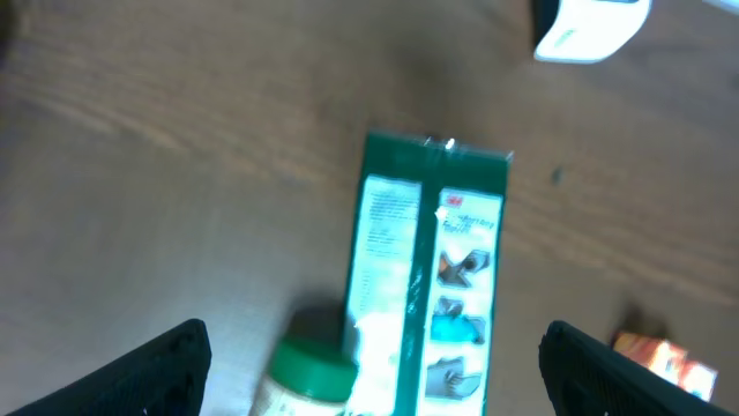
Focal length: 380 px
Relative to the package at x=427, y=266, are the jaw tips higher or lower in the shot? Lower.
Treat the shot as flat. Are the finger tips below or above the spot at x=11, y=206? Below.
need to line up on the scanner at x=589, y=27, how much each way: 20.2 cm to the right and 7.1 cm up.
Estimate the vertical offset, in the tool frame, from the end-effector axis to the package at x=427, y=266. 12.2 cm down.
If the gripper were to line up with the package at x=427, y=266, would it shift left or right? Right.
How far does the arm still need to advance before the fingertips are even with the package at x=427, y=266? 20.7 cm.
